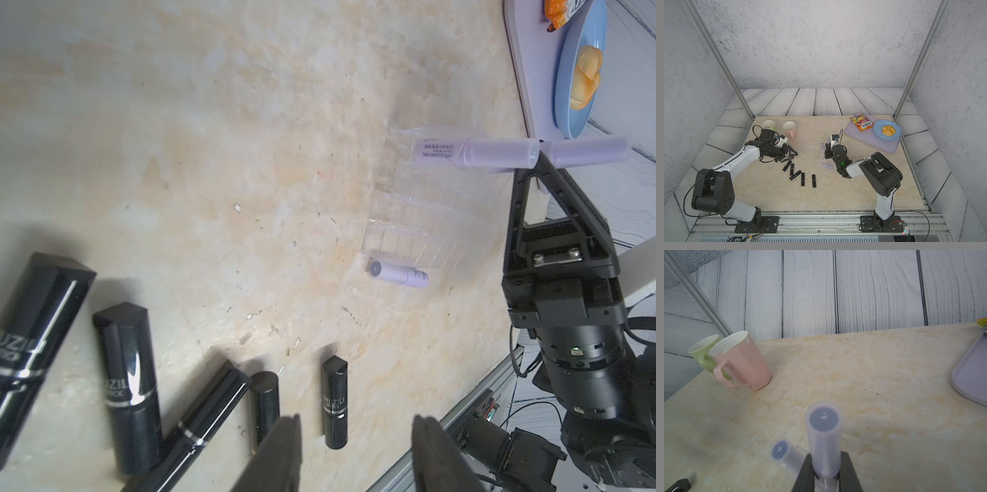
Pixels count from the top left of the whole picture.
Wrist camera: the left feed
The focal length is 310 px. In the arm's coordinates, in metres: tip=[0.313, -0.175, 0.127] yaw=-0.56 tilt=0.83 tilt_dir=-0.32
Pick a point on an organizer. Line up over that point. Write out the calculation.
Organizer: pixel (417, 223)
Where the gripper would land: (198, 304)
Gap right in the picture ≈ 0.207 m
Gap up in the picture ≈ 0.008 m
Picture right, in the arm's axes = (cos(yaw), sin(yaw)) = (cos(-0.56), sin(-0.56)) = (0.847, -0.531)
Picture up, in the arm's axes = (-sin(yaw), cos(yaw)) = (0.531, 0.847)
Move = gap right × picture right + gap up × picture up = 0.207 × (0.847, -0.531) + 0.008 × (0.531, 0.847) = (0.180, -0.103) m
New position = tip + move = (0.313, -0.175) + (0.180, -0.103) = (0.493, -0.278) m
Distance to move = √(0.180² + (-0.103)²) = 0.207 m
Lined up before moving (within 0.02 m)? 0.207 ≥ 0.02, so no
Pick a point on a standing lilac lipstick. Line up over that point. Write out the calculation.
Standing lilac lipstick: pixel (471, 154)
Where the gripper would land: (198, 304)
Gap right in the picture ≈ 0.150 m
Gap up in the picture ≈ 0.071 m
Picture right, in the arm's axes = (cos(yaw), sin(yaw)) = (cos(-0.56), sin(-0.56)) = (0.847, -0.531)
Picture up, in the arm's axes = (-sin(yaw), cos(yaw)) = (0.531, 0.847)
Move = gap right × picture right + gap up × picture up = 0.150 × (0.847, -0.531) + 0.071 × (0.531, 0.847) = (0.165, -0.020) m
New position = tip + move = (0.313, -0.175) + (0.165, -0.020) = (0.478, -0.195) m
Distance to move = √(0.165² + (-0.020)²) = 0.166 m
Lined up before moving (within 0.02 m)? 0.166 ≥ 0.02, so no
